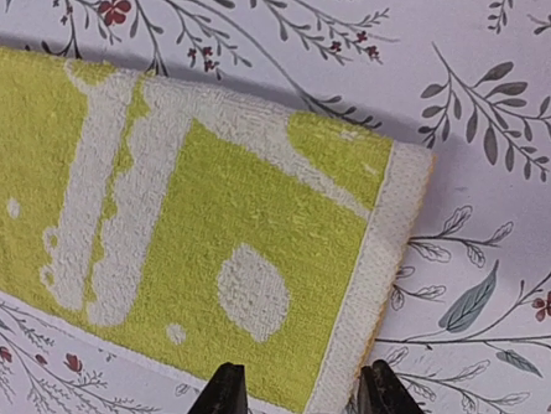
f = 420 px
The approach depth from the fingertips to the towel at pixel x=191, y=227 is about seven centimetres.
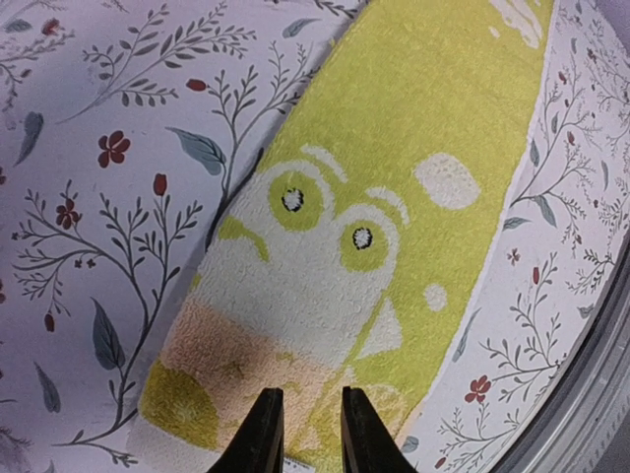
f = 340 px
The approach depth from the fingertips to the towel at pixel x=342, y=266 is about six centimetres.
